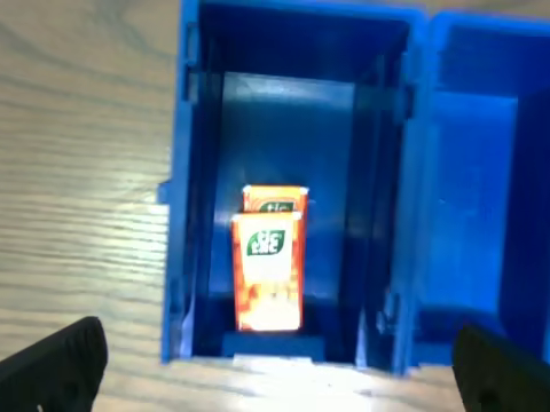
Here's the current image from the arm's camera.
The straight-line distance between the gripper tips and the orange box at (269, 269) is 9.9cm.
